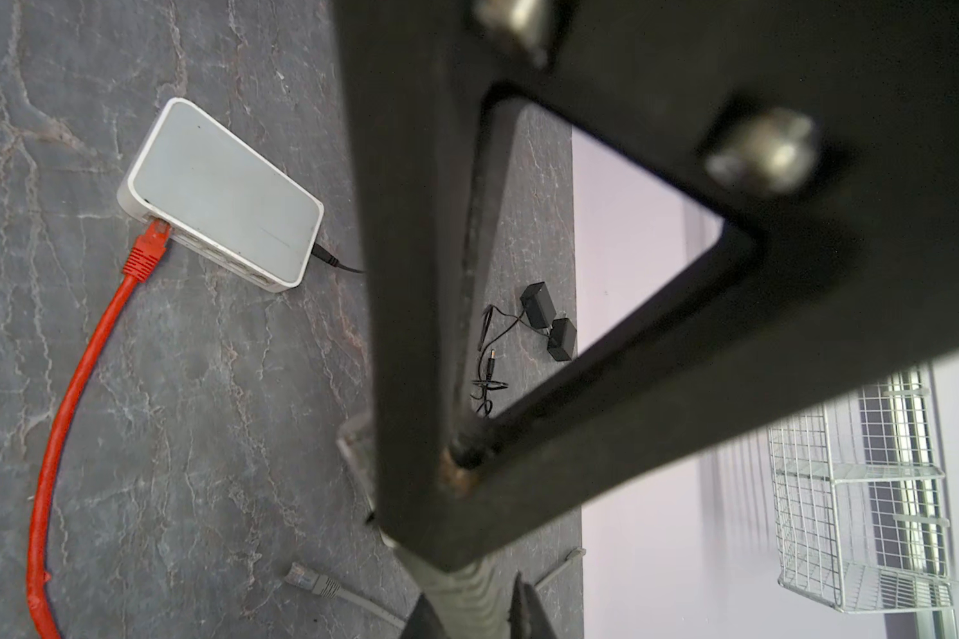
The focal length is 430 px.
Looking across the image horizontally, which side of the gripper fingers is the red plug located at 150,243 on?
Answer: left
How must the small white box located at 245,217 translate in the camera frame (left/right, up/down, forward/back) to arrive where the red plug located at 150,243 is?
Answer: 3.4 cm left, 2.5 cm down, 3.5 cm back
